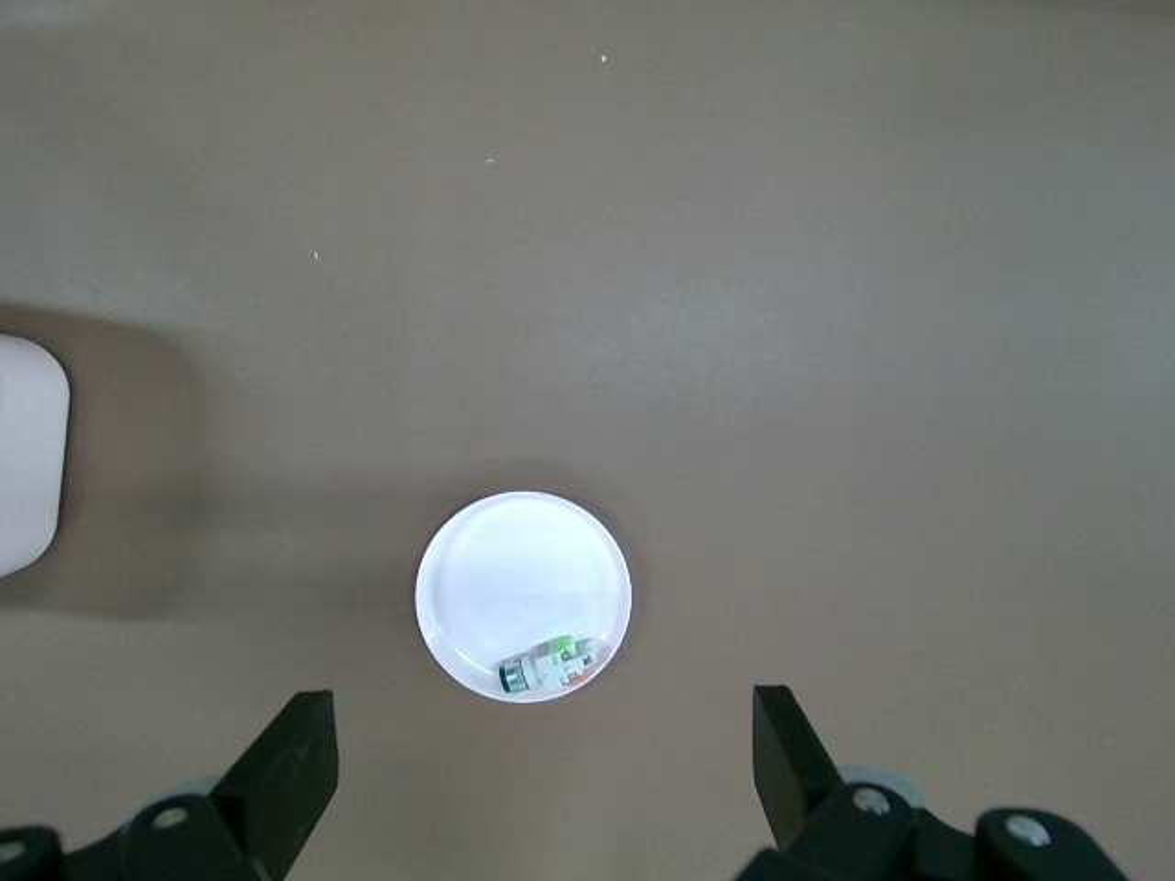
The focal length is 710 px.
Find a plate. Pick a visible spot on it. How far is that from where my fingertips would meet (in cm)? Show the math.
Where the fingertips would meet: pixel (544, 702), depth ~ 16.4 cm
Plate: pixel (524, 569), depth ~ 62.1 cm
Ahead = object depth - fingertip depth = 62.1 - 16.4 = 45.7 cm
Right of the fingertips ~ -4.8 cm
Down from the fingertips ~ 5.1 cm
Straight-line distance = sqrt(ahead**2 + right**2 + down**2) = sqrt(45.7**2 + (-4.8)**2 + 5.1**2) = 46.2 cm
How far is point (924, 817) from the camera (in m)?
0.104
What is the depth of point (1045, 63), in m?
0.609
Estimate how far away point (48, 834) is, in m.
0.099
